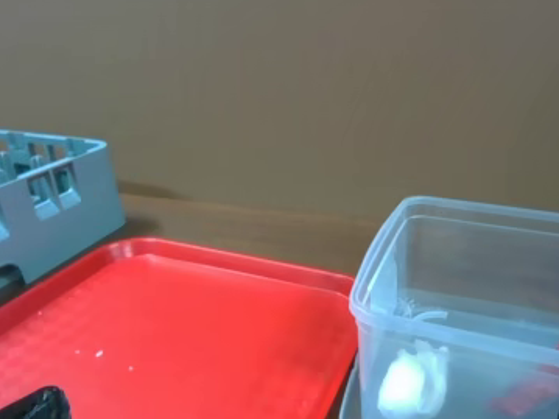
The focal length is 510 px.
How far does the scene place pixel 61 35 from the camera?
682 millimetres

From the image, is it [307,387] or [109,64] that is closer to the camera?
[307,387]

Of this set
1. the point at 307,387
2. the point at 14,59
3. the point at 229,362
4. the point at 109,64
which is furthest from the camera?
the point at 14,59

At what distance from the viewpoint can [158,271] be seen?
0.52 m

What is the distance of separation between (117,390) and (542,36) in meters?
0.50

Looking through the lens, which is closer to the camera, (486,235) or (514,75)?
(486,235)

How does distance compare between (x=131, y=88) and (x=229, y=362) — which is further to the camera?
(x=131, y=88)

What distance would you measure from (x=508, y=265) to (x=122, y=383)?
0.31 metres

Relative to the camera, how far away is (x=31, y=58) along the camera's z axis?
71.2 cm

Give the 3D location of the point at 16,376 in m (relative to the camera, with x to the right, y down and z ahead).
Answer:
(-0.194, 0.124, 0.382)

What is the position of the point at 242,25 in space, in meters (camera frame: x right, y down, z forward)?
(-0.042, -0.212, 0.594)

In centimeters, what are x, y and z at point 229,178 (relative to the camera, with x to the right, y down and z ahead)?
(-6.4, -4.1, 67.8)

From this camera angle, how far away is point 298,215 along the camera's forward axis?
0.65 m

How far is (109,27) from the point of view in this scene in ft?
2.14

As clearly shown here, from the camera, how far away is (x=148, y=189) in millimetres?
729

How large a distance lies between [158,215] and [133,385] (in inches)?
12.64

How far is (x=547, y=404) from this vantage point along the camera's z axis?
237 millimetres

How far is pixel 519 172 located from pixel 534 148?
3.0 cm

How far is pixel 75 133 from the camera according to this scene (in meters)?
0.74

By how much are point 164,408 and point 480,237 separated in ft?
0.89

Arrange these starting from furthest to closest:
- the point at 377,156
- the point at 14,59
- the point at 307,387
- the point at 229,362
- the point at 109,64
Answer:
the point at 14,59, the point at 109,64, the point at 377,156, the point at 229,362, the point at 307,387

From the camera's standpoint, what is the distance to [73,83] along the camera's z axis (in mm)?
705

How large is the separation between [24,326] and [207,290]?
0.16 m
